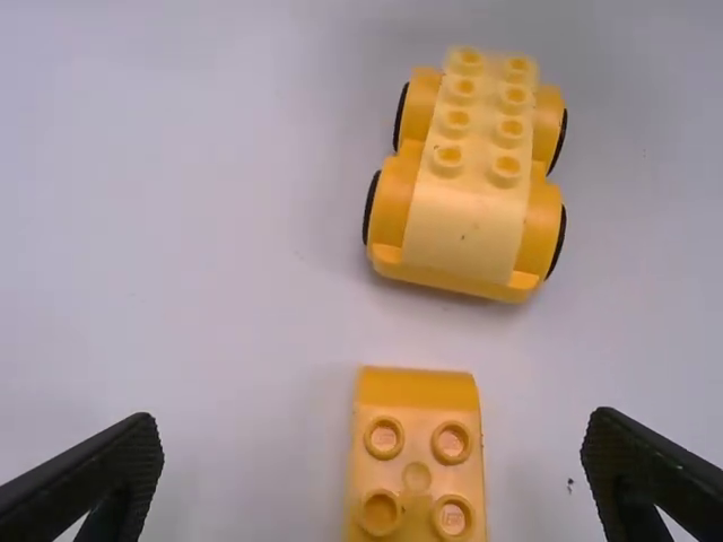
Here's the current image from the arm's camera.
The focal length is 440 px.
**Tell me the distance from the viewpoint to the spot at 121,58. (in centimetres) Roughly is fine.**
Approximately 22 centimetres.

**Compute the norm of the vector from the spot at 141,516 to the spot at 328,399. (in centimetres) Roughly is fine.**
Approximately 6 centimetres.

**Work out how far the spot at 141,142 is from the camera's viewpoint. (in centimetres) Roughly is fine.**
Approximately 19 centimetres.

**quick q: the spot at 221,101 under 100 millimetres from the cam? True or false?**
False.

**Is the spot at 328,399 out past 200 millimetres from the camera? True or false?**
False.

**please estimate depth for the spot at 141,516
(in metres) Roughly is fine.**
Approximately 0.09 metres.

